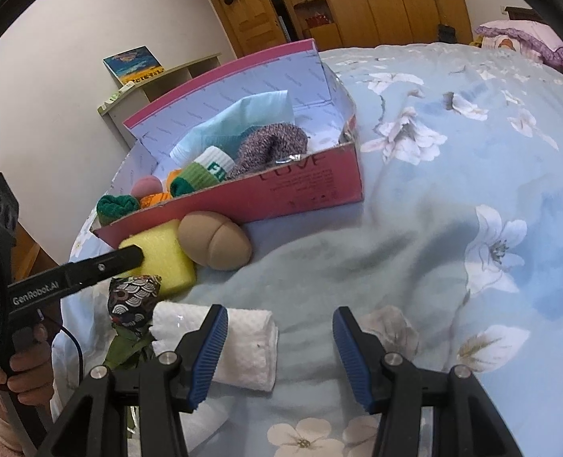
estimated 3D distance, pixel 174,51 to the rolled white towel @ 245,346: 2615 mm
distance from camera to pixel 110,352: 149 mm
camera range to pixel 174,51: 1739 mm
